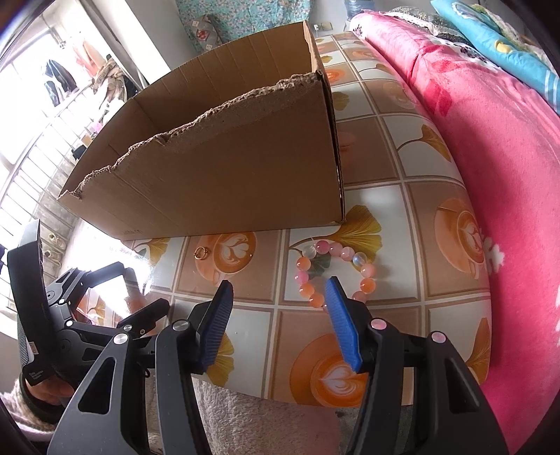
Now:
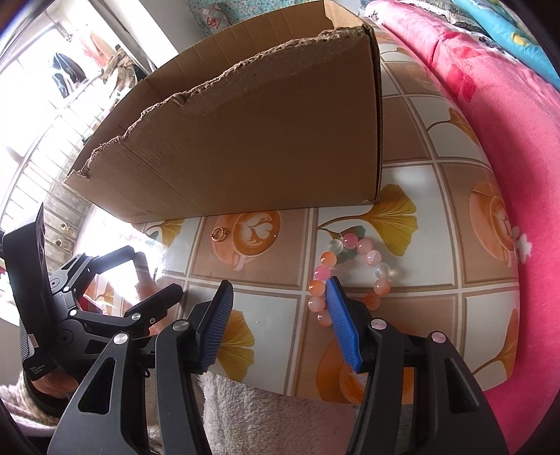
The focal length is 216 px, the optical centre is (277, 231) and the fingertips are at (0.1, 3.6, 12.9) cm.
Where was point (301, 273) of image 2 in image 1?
[274, 288]
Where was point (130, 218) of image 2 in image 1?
[119, 235]
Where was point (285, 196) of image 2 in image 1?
[258, 220]
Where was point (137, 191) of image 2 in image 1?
[126, 213]
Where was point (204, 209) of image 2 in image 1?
[188, 229]
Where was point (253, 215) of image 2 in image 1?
[232, 236]
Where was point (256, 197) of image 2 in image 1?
[234, 220]
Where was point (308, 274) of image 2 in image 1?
[280, 290]
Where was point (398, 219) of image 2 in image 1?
[363, 239]
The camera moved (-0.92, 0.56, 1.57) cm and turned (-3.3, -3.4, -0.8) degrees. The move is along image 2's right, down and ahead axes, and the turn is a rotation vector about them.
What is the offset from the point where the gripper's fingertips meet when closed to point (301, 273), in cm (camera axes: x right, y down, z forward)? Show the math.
Match in image 1: (274, 288)
Lens distortion: small
Without the rotation = (274, 288) rotated by (3.3, 3.4, 0.8) degrees = (286, 275)
Disparity in x = 286 - 301 = -15 px
Pixels from centre = 286 - 277 = 9 px
Depth = (focal length * move right - pixels from centre * move ahead) / disparity = (216 * (-0.92) - 9 * 1.57) / (-15) = (-198.72 - 14.13) / (-15) = -212.85 / (-15) = 14.2 cm
Right of the camera = (x - centre x) * depth / focal length = (301 - 277) * 14.2 / 216 = 1.6 cm
Down from the camera = (y - centre y) * depth / focal length = (273 - 231) * 14.2 / 216 = 2.8 cm
From the fingertips = (right, down, depth) - fingertips = (1.6, 2.8, 14.2) - (0.1, 3.6, 12.9) = (1.5, -0.8, 1.3) cm
Between the fingers? maybe
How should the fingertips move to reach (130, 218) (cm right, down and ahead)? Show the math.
Match in image 1: (119, 235)
Lens distortion: too large to triangulate
Depth ≈ 21.4 cm
Right of the camera ≈ -17.7 cm
Down from the camera ≈ -1.6 cm
From the fingertips = (right, down, depth) - fingertips = (-17.7, -1.6, 21.4) - (0.1, 3.6, 12.9) = (-17.8, -5.2, 8.5) cm
Between the fingers? no
